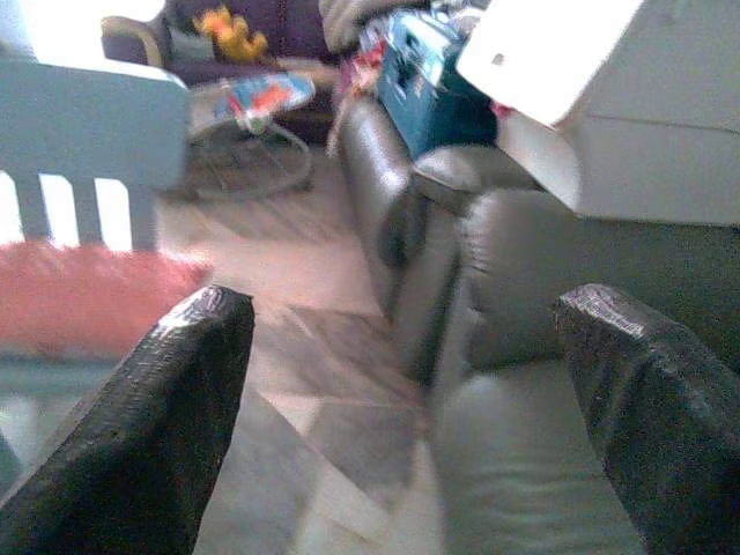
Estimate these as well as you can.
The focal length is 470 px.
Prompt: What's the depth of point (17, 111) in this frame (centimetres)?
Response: About 74.3 centimetres from the camera.

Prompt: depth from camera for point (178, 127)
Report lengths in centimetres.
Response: I'd say 77.1 centimetres.

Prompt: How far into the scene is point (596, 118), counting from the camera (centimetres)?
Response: It's about 51.8 centimetres away.

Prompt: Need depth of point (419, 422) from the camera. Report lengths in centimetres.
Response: The depth is 103.3 centimetres.

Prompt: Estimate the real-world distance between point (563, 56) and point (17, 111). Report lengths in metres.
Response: Around 0.807 metres.

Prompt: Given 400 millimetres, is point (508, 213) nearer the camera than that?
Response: nope

